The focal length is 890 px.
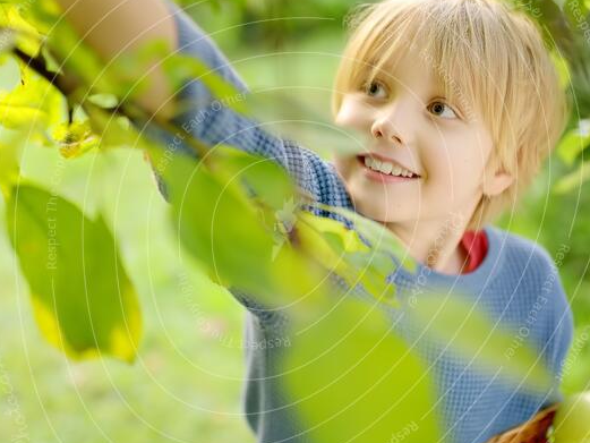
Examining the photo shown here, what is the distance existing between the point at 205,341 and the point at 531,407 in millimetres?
284

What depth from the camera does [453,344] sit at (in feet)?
1.76

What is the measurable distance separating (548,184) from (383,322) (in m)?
0.40

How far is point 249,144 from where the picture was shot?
16.5 inches

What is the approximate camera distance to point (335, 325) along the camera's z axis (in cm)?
25

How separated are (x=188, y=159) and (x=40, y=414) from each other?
82 cm

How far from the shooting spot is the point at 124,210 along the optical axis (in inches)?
24.9

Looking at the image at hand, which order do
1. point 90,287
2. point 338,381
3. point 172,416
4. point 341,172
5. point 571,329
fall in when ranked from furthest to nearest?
point 172,416 > point 571,329 > point 341,172 > point 338,381 > point 90,287

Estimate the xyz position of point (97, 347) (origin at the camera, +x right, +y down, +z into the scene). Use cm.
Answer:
(-5, 3, 22)

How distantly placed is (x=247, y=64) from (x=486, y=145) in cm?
14

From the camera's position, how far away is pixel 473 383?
56 cm

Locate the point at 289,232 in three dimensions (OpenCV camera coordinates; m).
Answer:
(0.00, 0.00, 0.27)

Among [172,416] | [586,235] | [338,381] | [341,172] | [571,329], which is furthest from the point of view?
[172,416]

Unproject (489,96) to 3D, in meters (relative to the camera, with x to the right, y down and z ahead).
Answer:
(0.11, -0.07, 0.50)

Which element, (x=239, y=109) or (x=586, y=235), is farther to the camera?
(x=586, y=235)

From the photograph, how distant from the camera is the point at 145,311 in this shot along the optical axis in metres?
0.94

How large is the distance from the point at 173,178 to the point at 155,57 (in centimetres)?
12

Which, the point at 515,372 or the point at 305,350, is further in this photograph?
the point at 515,372

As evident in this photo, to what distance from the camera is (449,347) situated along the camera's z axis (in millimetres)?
536

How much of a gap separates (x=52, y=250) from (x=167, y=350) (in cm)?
70

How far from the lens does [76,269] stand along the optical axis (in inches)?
8.2

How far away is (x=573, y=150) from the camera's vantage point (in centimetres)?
58

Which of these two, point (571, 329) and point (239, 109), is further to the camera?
point (571, 329)
